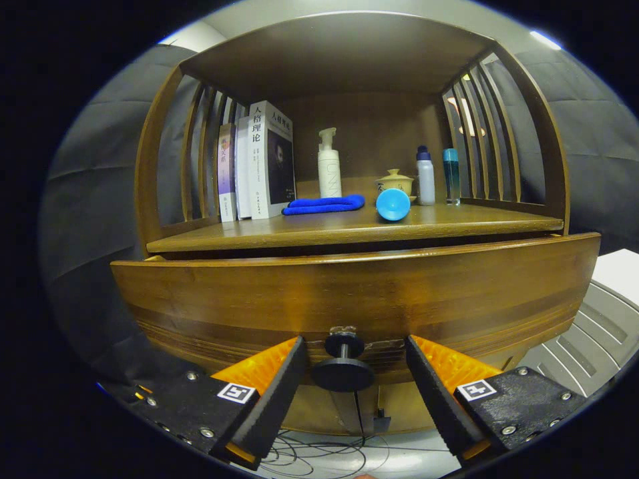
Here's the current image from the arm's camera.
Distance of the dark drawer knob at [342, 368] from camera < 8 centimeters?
Nope
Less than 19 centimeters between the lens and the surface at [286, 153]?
Nope
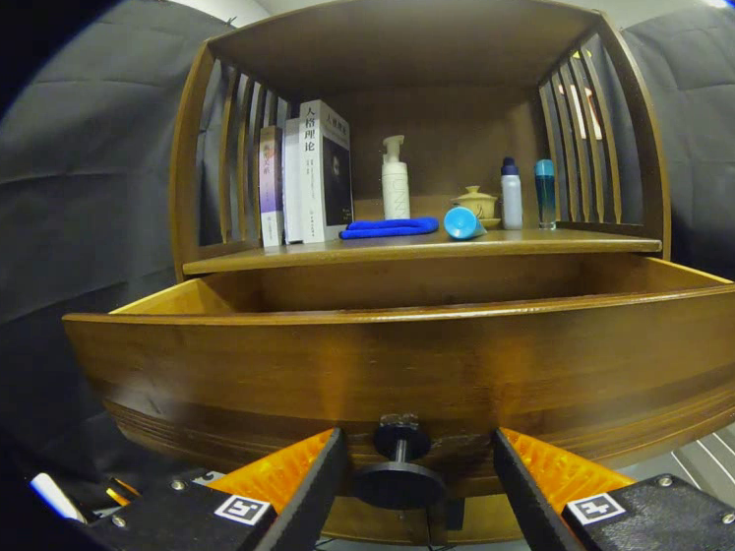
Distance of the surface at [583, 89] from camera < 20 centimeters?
Nope
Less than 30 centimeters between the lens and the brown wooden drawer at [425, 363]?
Yep
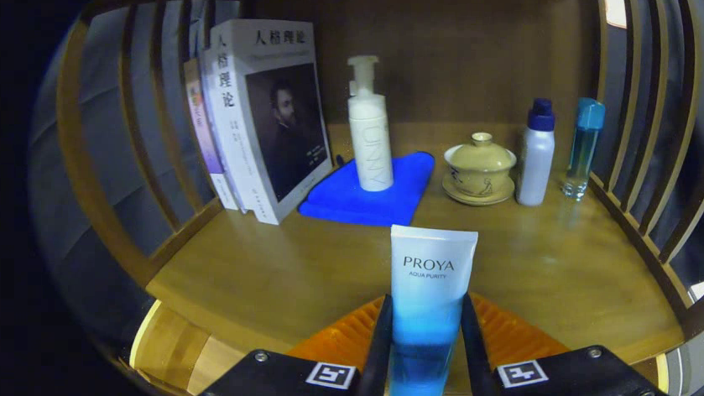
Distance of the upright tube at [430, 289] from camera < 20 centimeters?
Yep
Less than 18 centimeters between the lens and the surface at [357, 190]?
Nope
